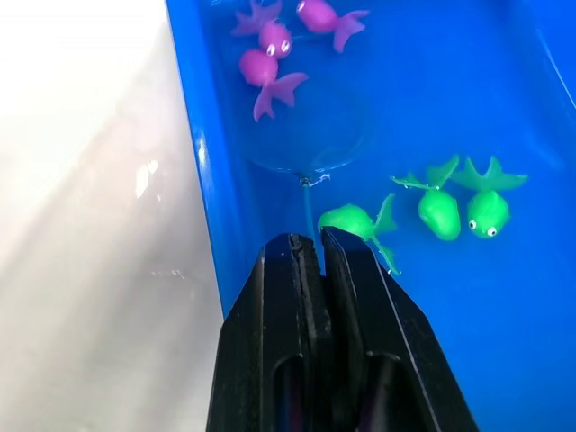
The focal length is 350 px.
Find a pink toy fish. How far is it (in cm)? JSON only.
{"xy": [258, 67], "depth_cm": 18.0}
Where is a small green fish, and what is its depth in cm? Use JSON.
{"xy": [438, 213], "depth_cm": 15.4}
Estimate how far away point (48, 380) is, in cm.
16.9
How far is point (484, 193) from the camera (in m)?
0.16
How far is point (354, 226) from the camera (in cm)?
15.1
